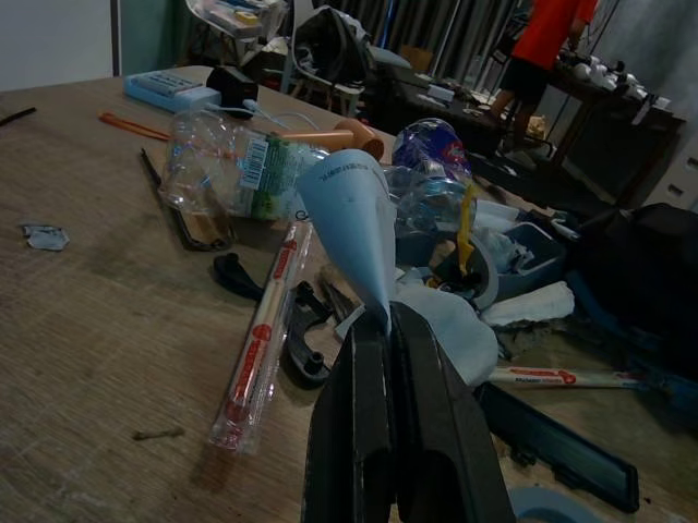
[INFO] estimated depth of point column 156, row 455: 0.171 metres
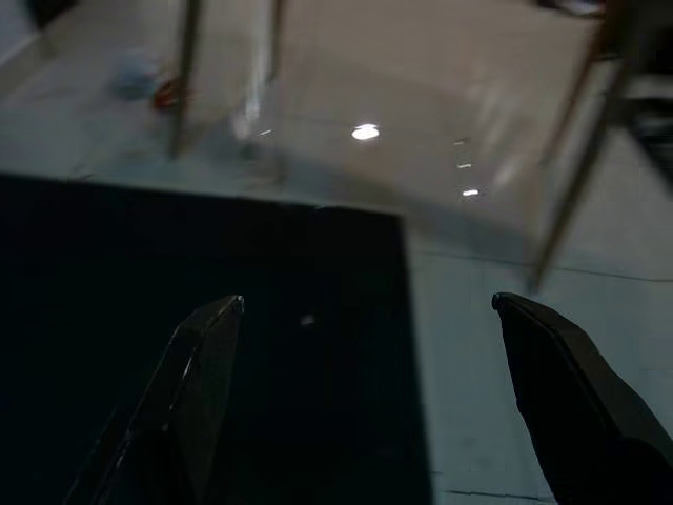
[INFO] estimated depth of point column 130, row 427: 0.066 metres
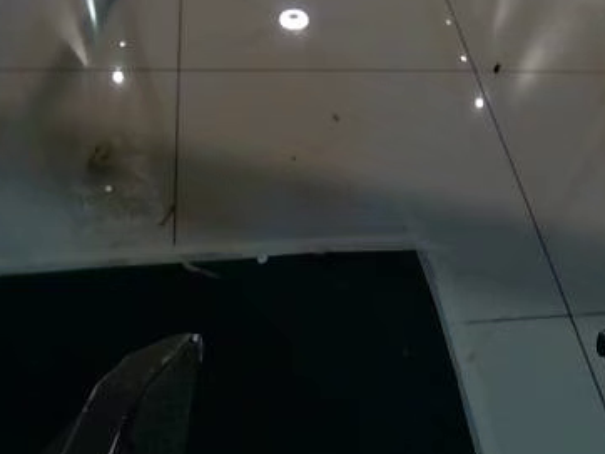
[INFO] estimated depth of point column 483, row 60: 1.379 metres
